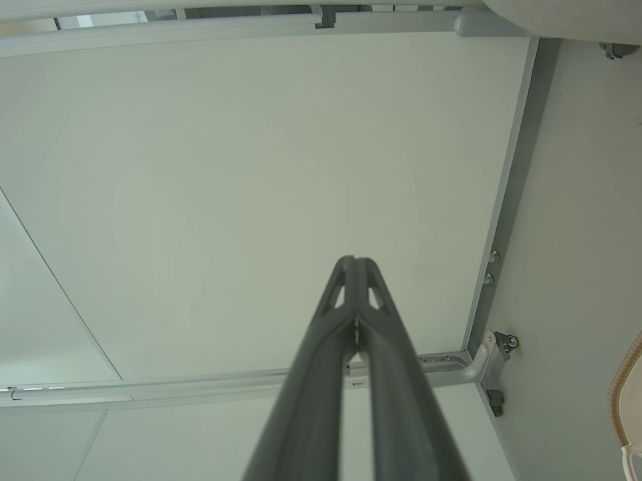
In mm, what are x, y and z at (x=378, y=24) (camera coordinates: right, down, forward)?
(109, -409, 605)

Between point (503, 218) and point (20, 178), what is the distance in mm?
1204

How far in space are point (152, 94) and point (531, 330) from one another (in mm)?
1034

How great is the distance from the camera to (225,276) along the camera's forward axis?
913 mm

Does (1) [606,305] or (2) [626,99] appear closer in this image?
(2) [626,99]

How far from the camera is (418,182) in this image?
770 mm

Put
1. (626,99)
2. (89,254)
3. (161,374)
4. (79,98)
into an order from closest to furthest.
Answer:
1. (626,99)
2. (79,98)
3. (89,254)
4. (161,374)

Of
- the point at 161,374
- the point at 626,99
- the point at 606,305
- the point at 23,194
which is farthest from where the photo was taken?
the point at 161,374

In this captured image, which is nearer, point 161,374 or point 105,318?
point 105,318

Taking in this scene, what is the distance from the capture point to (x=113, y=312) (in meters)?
0.977

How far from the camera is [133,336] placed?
1028 mm

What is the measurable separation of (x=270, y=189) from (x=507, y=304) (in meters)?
0.739

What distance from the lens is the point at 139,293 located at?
0.940m

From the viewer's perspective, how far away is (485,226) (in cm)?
83.6

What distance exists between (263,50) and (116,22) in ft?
0.892

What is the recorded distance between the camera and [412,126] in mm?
703

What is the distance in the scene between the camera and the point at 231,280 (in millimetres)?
921

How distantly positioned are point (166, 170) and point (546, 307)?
0.936 m

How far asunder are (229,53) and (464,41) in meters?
0.458

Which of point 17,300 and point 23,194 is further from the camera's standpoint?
point 17,300

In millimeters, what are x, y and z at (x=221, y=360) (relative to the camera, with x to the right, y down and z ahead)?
(-323, 391, 1091)

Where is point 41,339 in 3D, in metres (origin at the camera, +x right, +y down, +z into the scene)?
(-0.843, 0.300, 1.023)

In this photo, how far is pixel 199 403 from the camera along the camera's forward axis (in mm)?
1055
